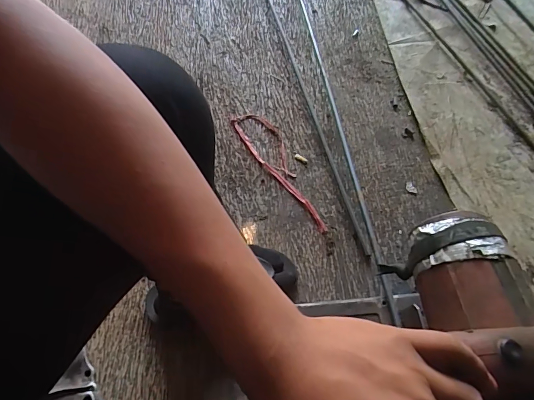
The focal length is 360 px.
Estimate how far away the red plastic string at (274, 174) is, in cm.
81.3
